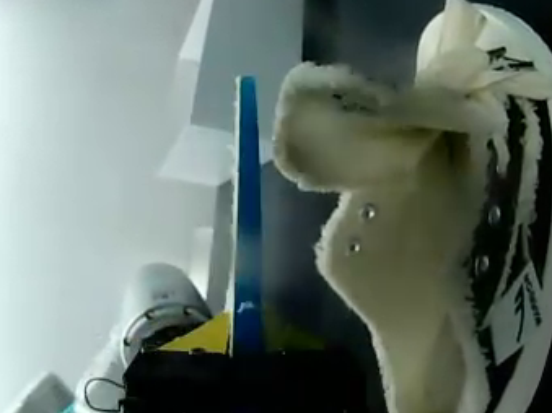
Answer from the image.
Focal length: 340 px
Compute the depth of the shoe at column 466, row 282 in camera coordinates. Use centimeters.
10.2
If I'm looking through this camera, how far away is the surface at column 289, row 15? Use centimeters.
45.5
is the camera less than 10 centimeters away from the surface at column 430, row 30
No
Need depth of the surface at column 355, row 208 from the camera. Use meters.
0.163
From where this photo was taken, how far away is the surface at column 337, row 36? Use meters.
0.369
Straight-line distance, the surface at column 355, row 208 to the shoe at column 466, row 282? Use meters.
0.070
